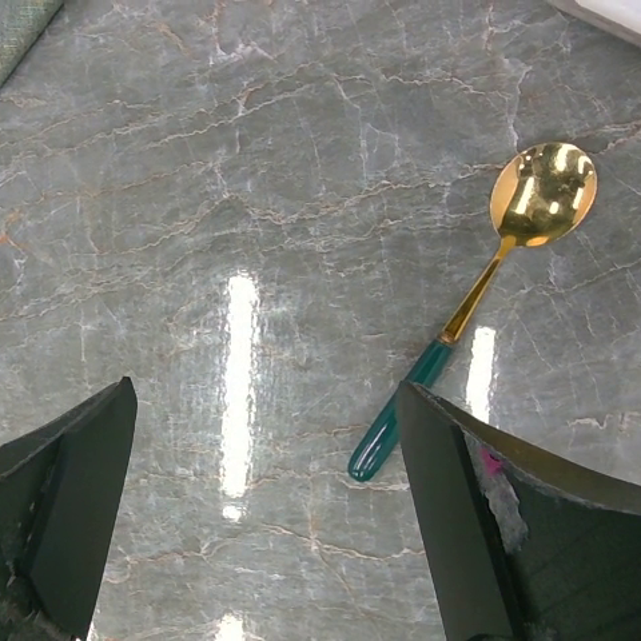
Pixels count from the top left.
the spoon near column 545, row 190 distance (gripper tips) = 15.6 cm
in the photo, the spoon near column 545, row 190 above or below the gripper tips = above
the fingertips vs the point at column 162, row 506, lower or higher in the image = higher
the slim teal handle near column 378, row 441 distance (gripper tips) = 13.5 cm
